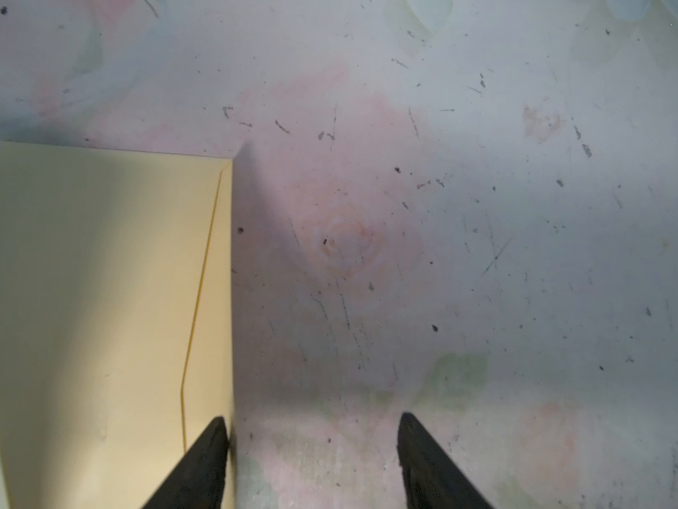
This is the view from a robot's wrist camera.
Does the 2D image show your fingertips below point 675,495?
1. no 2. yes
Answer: 1.
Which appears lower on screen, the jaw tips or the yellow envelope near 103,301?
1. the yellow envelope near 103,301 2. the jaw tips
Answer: 2.
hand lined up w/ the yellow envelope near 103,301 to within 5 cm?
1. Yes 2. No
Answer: 2.
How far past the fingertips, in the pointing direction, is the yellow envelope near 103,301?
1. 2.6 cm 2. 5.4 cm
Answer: 2.
